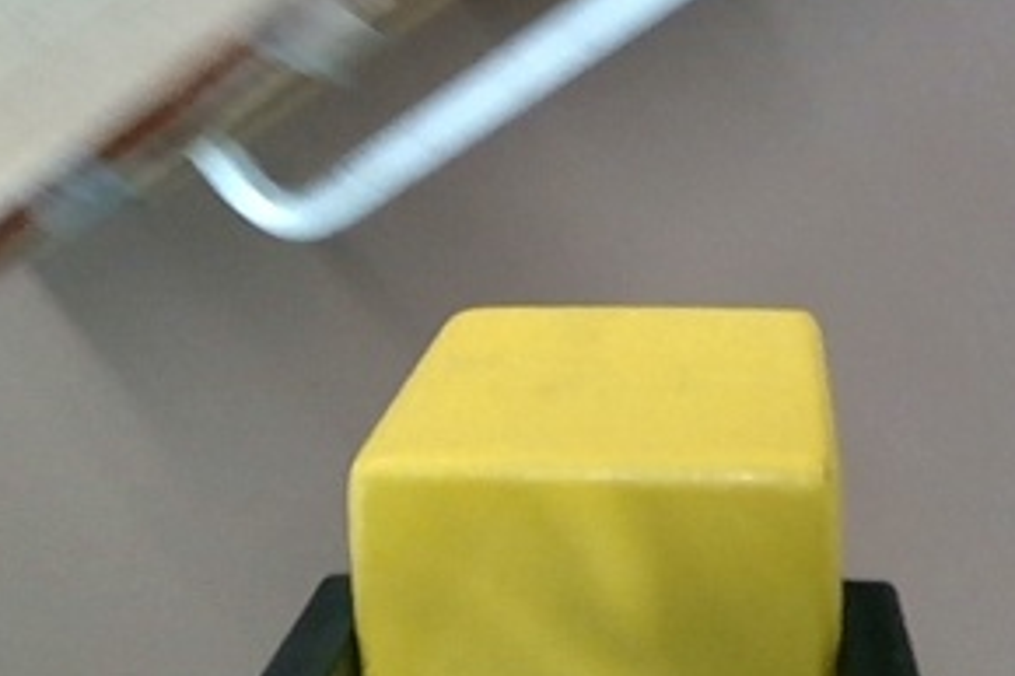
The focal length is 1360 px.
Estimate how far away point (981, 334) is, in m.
0.488
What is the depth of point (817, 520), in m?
0.137
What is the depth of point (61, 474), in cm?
50.2
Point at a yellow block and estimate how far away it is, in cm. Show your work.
Position in the image: (600, 544)
Endpoints: (355, 597), (838, 597)
Size in the image = 838 - 355 = 483 px
Actual size ≈ 5.0 cm
Distance = focal length * actual size / size in the image = 1360 * 5.0 / 483 = 14.1 cm
